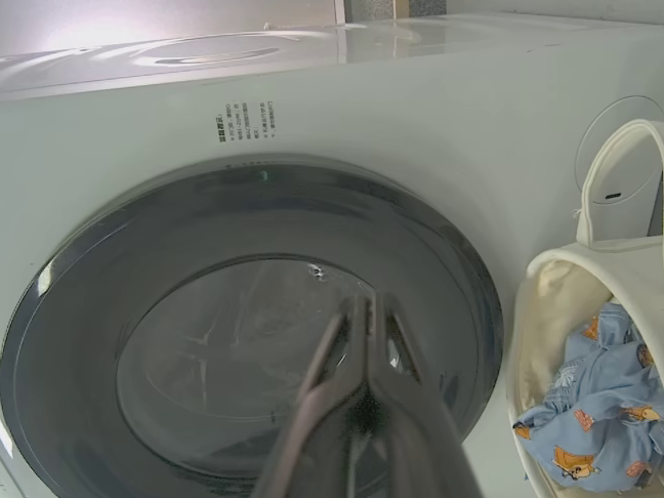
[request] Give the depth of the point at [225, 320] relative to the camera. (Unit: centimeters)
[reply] 52.7 cm
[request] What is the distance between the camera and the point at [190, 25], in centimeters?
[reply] 132.7 cm
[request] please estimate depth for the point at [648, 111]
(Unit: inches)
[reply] 19.1 in
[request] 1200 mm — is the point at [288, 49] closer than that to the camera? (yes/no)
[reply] yes
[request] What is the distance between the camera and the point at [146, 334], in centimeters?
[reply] 48.9 cm
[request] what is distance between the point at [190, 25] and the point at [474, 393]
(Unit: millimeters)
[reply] 1200 mm
